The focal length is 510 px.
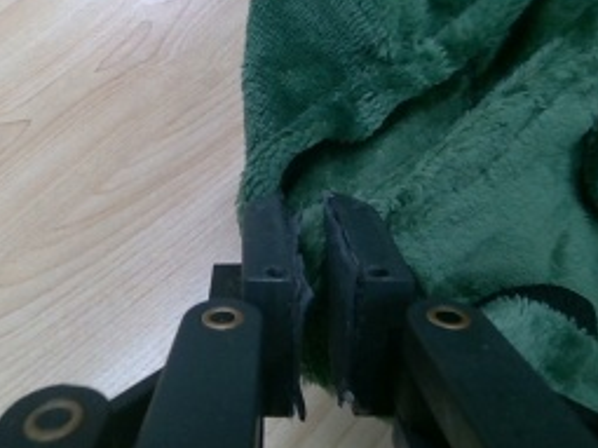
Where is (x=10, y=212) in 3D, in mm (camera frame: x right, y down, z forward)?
(-117, -5, 196)

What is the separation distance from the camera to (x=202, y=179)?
20.7cm

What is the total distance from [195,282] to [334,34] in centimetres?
11.4

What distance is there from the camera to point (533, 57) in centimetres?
11.8

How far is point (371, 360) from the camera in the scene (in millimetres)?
82

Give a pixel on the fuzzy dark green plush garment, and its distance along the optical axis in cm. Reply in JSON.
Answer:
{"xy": [505, 127], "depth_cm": 10.9}

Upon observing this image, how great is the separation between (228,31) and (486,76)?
0.483ft

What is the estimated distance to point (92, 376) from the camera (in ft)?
0.58

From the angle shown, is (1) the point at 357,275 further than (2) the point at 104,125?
No

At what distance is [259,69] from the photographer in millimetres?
111

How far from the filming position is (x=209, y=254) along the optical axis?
0.20m

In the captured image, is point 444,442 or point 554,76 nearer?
point 444,442

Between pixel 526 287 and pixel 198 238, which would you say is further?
pixel 198 238

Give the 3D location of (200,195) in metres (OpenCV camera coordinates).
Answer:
(-0.040, -0.011, 0.204)

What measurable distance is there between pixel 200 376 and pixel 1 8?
0.827 feet

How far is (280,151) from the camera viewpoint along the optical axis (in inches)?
3.85

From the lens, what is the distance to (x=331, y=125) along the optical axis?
0.329 feet
